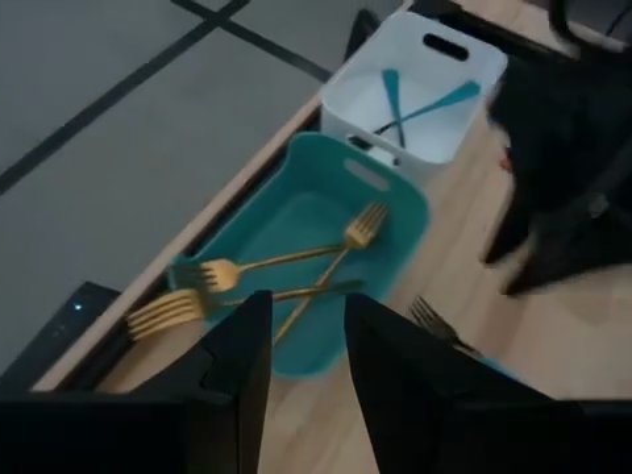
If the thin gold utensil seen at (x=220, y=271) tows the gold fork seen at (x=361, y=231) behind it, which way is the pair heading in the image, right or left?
left
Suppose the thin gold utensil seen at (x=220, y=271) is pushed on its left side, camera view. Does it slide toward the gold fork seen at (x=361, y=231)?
yes
